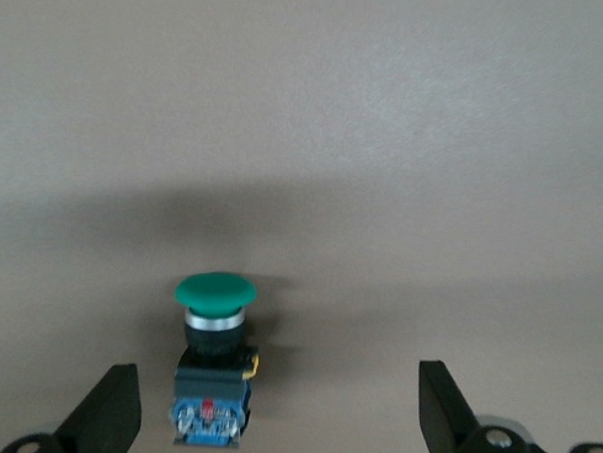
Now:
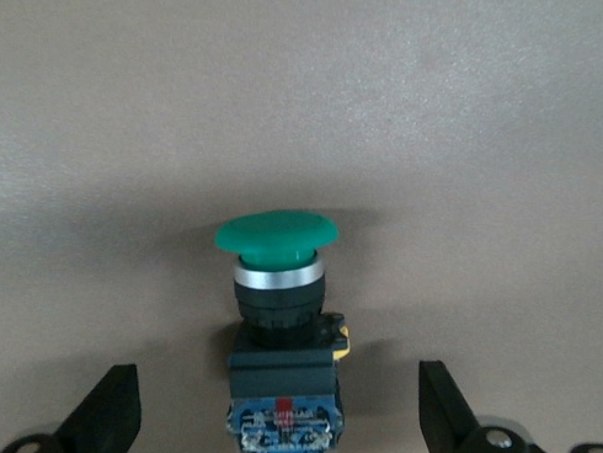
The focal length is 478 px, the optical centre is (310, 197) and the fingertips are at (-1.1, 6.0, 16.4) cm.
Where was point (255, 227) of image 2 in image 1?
[200, 286]
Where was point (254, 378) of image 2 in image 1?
[190, 385]
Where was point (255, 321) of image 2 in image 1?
[194, 349]
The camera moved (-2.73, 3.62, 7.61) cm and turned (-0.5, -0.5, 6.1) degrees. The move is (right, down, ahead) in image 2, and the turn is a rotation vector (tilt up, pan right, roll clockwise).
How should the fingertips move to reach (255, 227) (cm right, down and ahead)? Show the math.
In image 1: (200, 286)
Lens distortion: small
Corrected for the turn = (200, 286) rotated by (0.5, 0.5, -6.1) degrees = (214, 292)
Disparity in y = 292 - 227 = 65 px
Pixels from centre = 292 - 197 = 95 px
Depth = (focal length * move down - pixels from centre * move ahead) / disparity = (478 * 3.62 - 95 * 7.61) / 65 = (1730.36 - 722.95) / 65 = 1007.41 / 65 = 15.5 cm
Right of the camera = (x - centre x) * depth / focal length = (255 - 310) * 15.5 / 478 = -1.8 cm
Down from the camera = (y - centre y) * depth / focal length = (227 - 197) * 15.5 / 478 = 1.0 cm
From the fingertips = (right, down, depth) - fingertips = (-1.8, 1.0, 15.5) - (-1.1, 6.0, 16.4) = (-0.7, -5.0, -0.9) cm
Would the fingertips close on that exact spot? no
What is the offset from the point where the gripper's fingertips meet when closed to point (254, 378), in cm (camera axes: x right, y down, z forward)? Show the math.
In image 1: (190, 385)
Lens distortion: small
Corrected for the turn = (190, 385) rotated by (0.5, 0.5, -6.1) degrees = (215, 391)
Disparity in x = 215 - 254 = -39 px
Pixels from centre = 215 - 310 = -95 px
Depth = (focal length * move right - pixels from centre * move ahead) / disparity = (478 * (-2.73) - (-95) * 7.61) / (-39) = (-1304.94 - (-722.95)) / (-39) = -581.99 / (-39) = 14.9 cm
Right of the camera = (x - centre x) * depth / focal length = (254 - 310) * 14.9 / 478 = -1.7 cm
Down from the camera = (y - centre y) * depth / focal length = (378 - 197) * 14.9 / 478 = 5.6 cm
From the fingertips = (right, down, depth) - fingertips = (-1.7, 5.6, 14.9) - (-1.1, 6.0, 16.4) = (-0.6, -0.4, -1.5) cm
Would the fingertips close on that exact spot? yes
